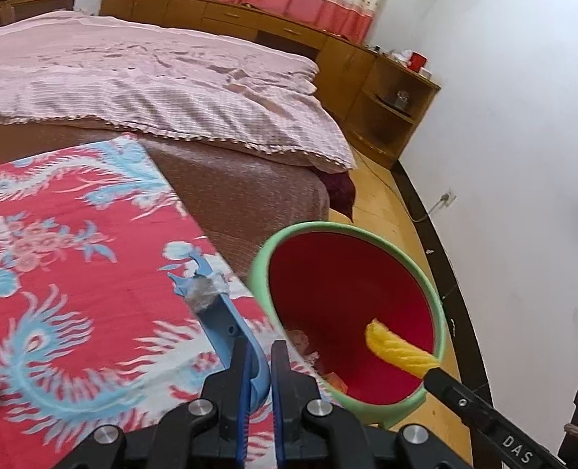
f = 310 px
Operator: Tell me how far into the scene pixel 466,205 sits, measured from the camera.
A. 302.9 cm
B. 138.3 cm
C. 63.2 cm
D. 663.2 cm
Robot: B. 138.3 cm
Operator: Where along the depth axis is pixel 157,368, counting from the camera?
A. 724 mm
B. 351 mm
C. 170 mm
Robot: C. 170 mm
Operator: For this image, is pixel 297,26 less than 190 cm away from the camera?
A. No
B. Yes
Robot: A. No
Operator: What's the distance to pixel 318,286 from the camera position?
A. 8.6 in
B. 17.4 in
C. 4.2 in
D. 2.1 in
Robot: B. 17.4 in
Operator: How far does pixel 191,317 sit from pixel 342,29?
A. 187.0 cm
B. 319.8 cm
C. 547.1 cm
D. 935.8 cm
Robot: B. 319.8 cm
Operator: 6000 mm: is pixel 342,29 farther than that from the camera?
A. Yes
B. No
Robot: B. No
